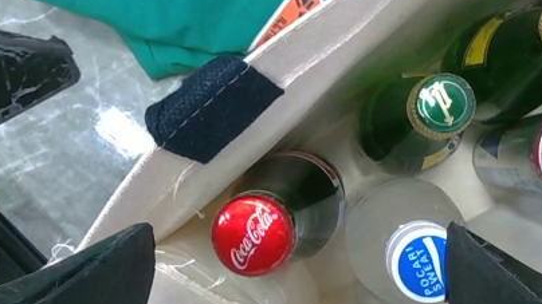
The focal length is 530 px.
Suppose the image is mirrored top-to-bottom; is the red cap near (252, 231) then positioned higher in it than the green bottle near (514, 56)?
yes
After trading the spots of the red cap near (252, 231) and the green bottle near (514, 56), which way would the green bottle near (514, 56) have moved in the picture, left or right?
left
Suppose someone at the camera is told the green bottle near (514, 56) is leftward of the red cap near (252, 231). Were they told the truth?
no
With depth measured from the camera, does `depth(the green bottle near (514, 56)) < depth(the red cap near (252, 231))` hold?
no
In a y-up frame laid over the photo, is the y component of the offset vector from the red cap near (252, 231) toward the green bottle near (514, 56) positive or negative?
positive
